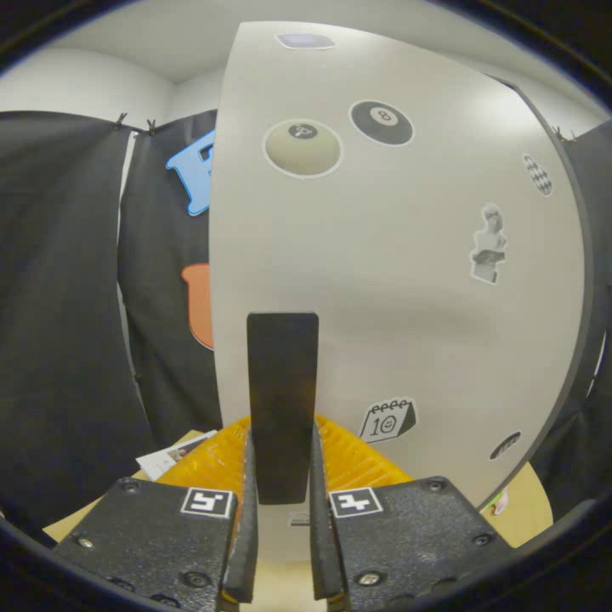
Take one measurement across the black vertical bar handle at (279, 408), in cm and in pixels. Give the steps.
True size ≈ 3.0 cm
Endpoints: (250, 408), (314, 408)
Apparent size = 314 - 250 = 64 px
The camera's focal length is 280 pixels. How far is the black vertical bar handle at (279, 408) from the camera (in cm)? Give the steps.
Depth = focal length · true size / apparent size = 280 · 3.0 / 64 = 13.1 cm
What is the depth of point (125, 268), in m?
0.864
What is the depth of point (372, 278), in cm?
15.3
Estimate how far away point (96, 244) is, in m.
0.776
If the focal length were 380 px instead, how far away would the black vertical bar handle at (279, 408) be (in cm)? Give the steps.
Depth = focal length · true size / apparent size = 380 · 3.0 / 64 = 17.8 cm
